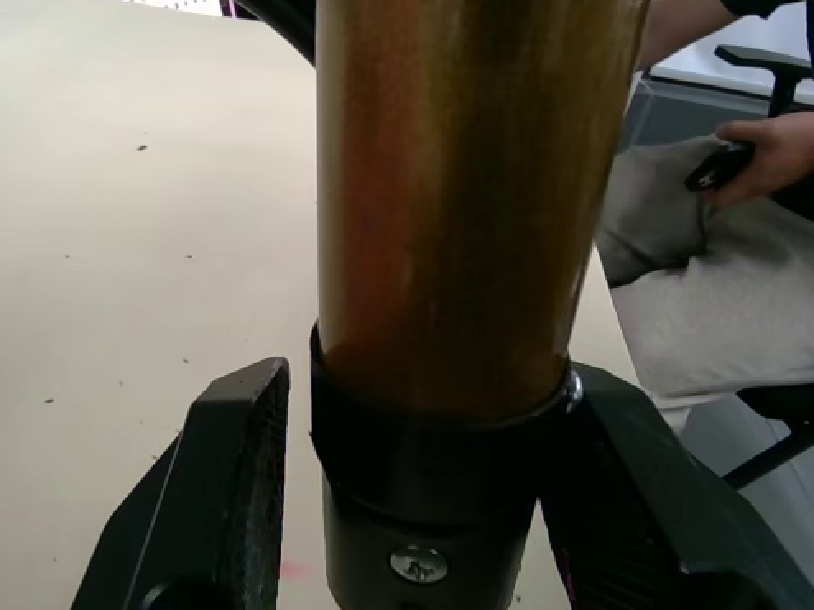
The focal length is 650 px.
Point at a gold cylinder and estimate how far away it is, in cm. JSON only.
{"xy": [495, 147], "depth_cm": 5.6}
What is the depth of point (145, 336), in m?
0.24
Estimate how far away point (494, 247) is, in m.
0.06
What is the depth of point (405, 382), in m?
0.07
